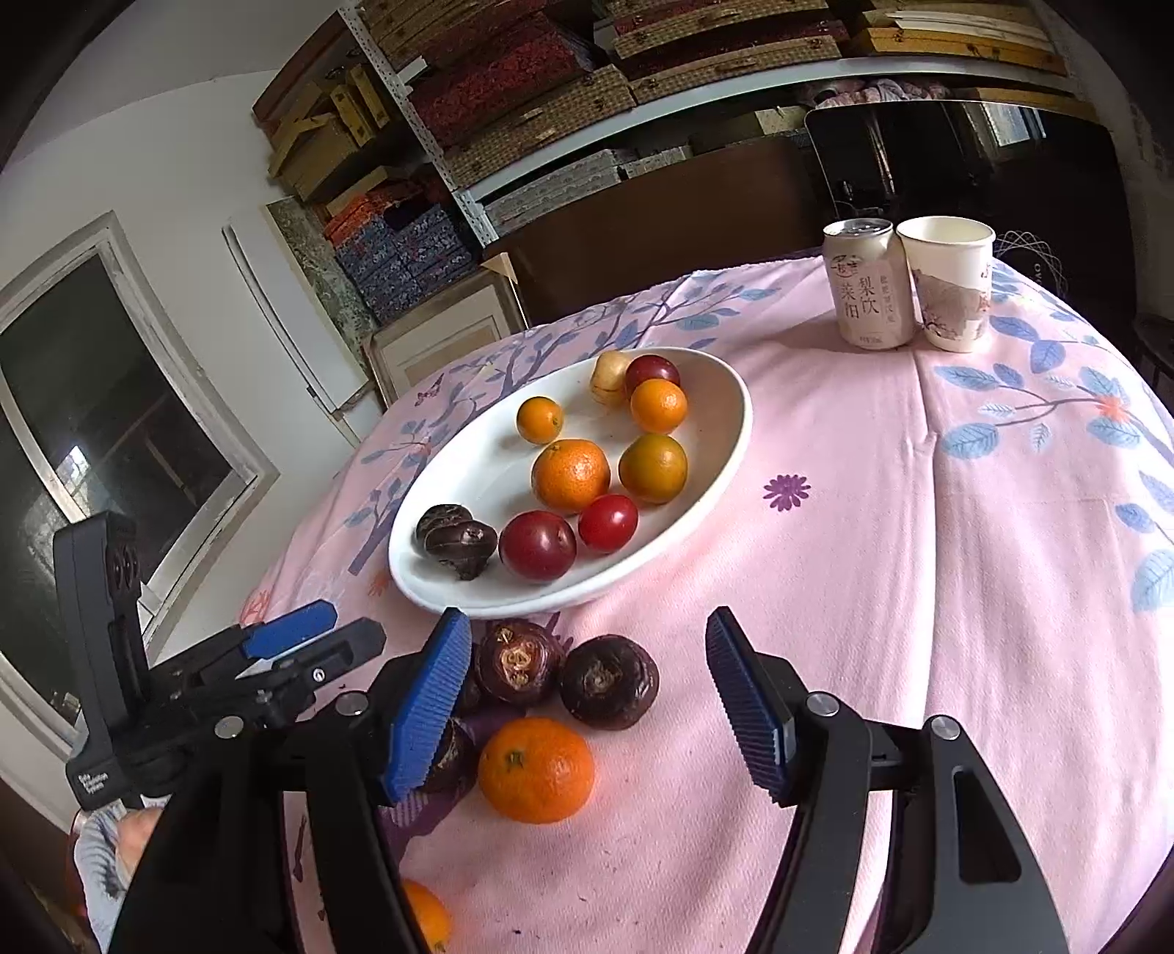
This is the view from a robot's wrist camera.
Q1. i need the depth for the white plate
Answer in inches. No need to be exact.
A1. 14 in

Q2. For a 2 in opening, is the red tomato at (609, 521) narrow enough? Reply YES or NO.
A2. YES

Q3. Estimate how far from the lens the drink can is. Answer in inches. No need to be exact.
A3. 9 in

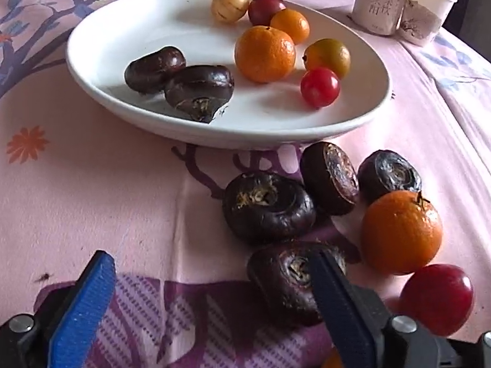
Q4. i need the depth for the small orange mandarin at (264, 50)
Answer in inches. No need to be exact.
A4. 9 in

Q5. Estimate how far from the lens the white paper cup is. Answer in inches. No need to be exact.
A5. 13 in

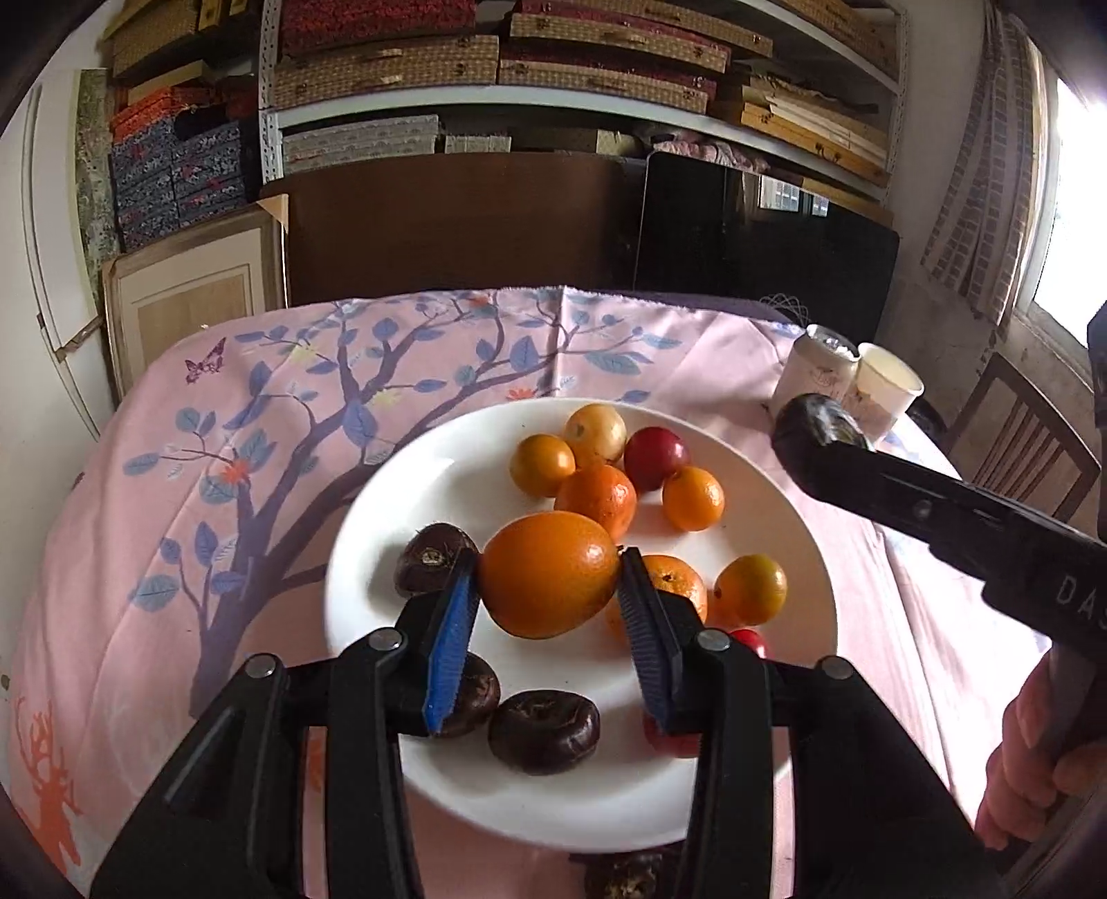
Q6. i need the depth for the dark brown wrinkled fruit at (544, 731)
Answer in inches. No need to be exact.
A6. 5 in

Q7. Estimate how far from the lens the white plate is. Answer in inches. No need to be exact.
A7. 5 in

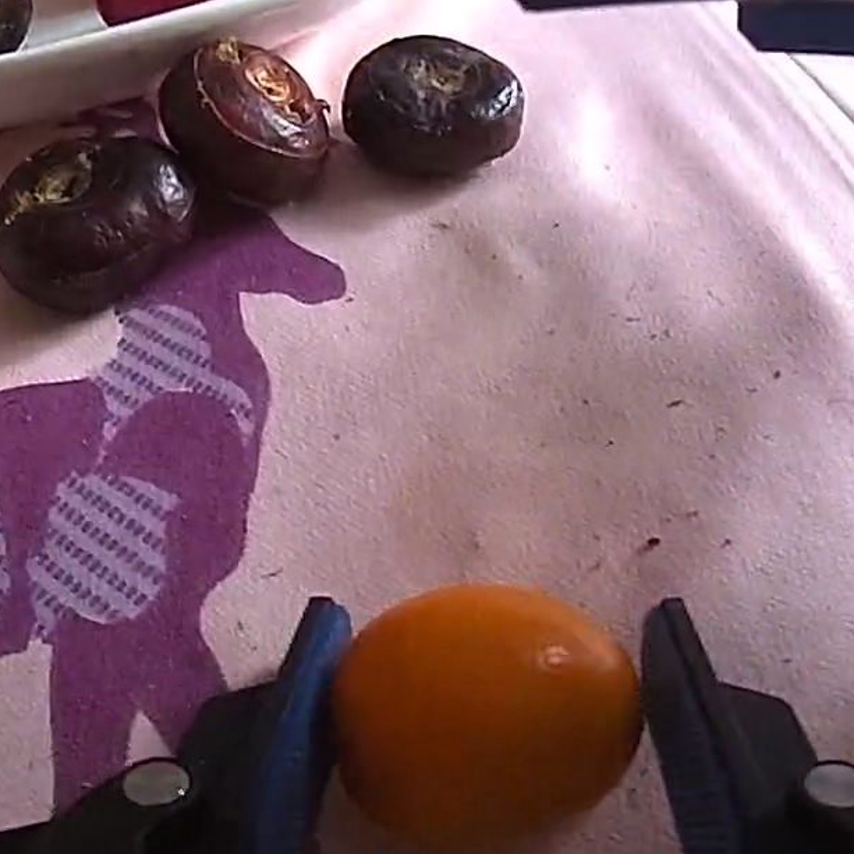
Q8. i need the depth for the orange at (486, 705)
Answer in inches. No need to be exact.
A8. 4 in

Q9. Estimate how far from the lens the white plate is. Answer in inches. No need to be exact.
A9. 6 in

